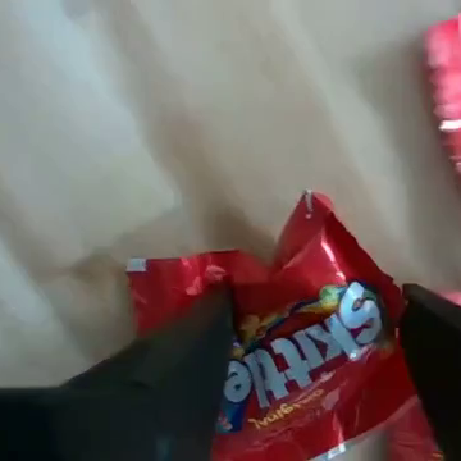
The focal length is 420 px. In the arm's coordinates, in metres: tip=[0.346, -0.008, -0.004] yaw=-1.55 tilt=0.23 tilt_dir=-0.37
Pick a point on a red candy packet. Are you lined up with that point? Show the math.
Red candy packet: at (300, 339)
Where the gripper would land: (322, 301)
Error right in the picture ≈ -0.008 m
Error up in the picture ≈ -0.004 m
Picture right, in the arm's axes = (cos(yaw), sin(yaw)) = (cos(-1.55), sin(-1.55)) = (0.021, -1.000)
Picture up, in the arm's axes = (-sin(yaw), cos(yaw)) = (1.000, 0.021)
Move = error right * picture right + error up * picture up = -0.008 * (0.021, -1.000) + (-0.004) * (1.000, 0.021) = (-0.004, 0.008) m
New position = tip + move = (0.346, -0.008) + (-0.004, 0.008) = (0.342, 0.000) m
Distance to move = sqrt((-0.004)^2 + 0.008^2) = 0.009 m
Lined up (within 0.02 m)? 0.009 < 0.02, so yes
